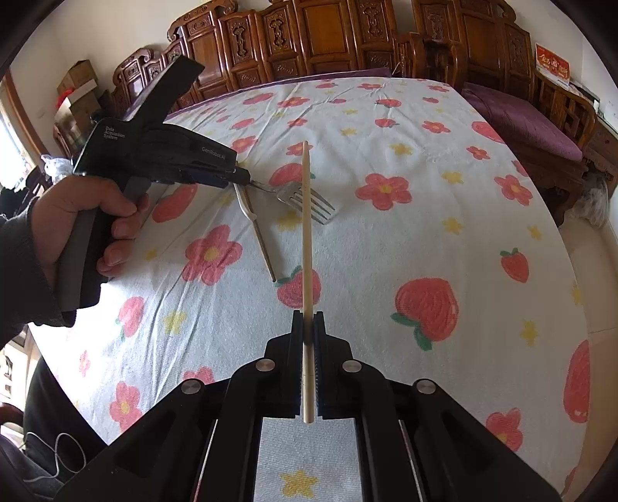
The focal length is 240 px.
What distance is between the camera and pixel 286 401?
6.6 centimetres

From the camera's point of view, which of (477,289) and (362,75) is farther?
(362,75)

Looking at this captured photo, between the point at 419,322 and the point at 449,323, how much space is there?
23 millimetres

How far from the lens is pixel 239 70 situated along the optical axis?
973 mm

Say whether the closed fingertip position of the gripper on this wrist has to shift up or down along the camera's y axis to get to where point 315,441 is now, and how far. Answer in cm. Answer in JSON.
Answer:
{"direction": "down", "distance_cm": 7.7}

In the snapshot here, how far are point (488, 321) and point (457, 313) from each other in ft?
0.091

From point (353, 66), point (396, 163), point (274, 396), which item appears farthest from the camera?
point (353, 66)

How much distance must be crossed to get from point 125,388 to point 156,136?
221 millimetres

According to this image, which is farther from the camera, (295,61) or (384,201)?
(295,61)

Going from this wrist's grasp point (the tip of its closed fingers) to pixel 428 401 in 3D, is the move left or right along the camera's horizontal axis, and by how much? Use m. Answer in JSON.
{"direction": "right", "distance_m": 0.037}

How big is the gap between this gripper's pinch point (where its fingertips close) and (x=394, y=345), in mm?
61

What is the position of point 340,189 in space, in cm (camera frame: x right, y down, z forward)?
(3.4, -7.2, 23.2)

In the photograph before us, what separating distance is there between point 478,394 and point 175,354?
23.1 centimetres

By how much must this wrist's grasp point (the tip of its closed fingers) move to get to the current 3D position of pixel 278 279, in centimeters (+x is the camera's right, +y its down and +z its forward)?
(-2.4, -2.2, 5.9)

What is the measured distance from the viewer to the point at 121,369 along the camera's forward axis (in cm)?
16.4

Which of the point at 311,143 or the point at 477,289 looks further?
the point at 311,143

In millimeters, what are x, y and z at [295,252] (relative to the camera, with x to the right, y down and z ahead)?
(-10, -7, 199)

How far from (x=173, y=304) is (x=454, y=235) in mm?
261

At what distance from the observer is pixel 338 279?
17.8 centimetres

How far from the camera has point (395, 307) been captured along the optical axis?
15.7 cm

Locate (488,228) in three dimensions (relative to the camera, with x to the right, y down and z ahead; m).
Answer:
(0.169, -0.030, 0.174)

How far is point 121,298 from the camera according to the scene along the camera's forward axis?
214mm

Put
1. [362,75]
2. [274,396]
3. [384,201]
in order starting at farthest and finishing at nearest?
1. [362,75]
2. [384,201]
3. [274,396]

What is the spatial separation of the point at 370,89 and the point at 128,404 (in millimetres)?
641

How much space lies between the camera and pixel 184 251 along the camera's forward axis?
0.229 meters

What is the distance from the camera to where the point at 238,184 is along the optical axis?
0.881 ft

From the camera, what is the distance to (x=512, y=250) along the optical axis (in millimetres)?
156
